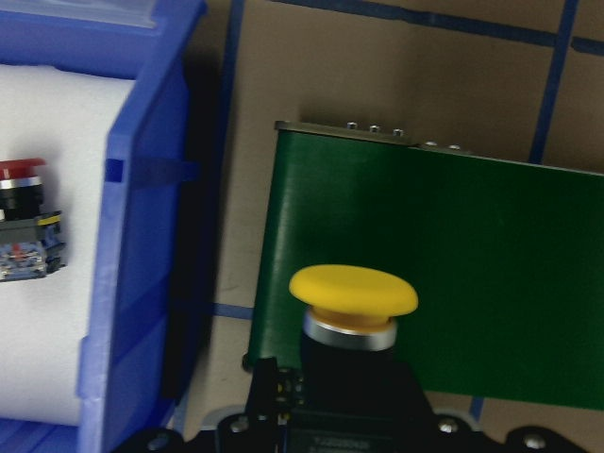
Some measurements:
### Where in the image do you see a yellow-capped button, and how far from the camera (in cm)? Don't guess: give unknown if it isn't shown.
column 351, row 290, 13.4 cm

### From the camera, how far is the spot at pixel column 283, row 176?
25.6 cm

